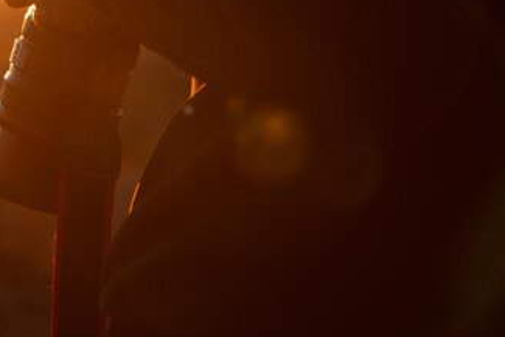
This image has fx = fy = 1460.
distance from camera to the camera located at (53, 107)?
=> 41.6 in.
